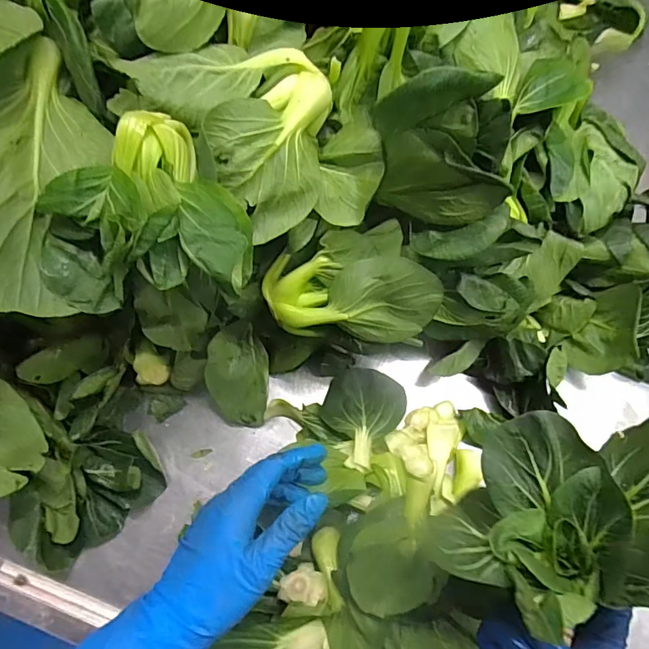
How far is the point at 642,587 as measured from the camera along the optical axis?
231 mm

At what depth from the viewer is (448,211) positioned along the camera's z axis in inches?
13.91

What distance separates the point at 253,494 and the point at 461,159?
0.261 meters

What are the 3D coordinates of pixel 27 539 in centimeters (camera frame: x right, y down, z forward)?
(-24.1, 17.4, 38.4)

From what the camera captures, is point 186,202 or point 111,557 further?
point 111,557

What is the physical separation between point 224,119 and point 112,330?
0.681 ft

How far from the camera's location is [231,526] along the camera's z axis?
11.42 inches

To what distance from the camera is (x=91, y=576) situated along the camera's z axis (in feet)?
1.363

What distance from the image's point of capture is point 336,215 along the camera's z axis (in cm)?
35.8

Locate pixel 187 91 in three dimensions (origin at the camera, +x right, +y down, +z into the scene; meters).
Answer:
(-0.091, -0.154, 0.313)

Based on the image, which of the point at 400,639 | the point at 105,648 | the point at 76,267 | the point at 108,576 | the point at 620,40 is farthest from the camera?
the point at 620,40

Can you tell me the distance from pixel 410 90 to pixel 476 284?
0.524 ft

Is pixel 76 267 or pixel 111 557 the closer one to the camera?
pixel 76 267

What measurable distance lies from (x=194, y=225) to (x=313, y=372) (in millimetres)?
223

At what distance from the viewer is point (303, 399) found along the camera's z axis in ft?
1.537

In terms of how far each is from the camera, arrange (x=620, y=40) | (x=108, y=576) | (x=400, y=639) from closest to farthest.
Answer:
(x=400, y=639) → (x=108, y=576) → (x=620, y=40)

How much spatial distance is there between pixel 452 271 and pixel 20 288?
0.994ft

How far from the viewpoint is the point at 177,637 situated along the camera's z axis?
26.4 cm

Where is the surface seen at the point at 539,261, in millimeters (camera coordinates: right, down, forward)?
(188, -55, 413)

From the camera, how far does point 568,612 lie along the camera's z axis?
0.862 ft

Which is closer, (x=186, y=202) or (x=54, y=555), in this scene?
(x=186, y=202)

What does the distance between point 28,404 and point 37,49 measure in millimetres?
260

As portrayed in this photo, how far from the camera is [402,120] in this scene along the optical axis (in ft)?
1.003
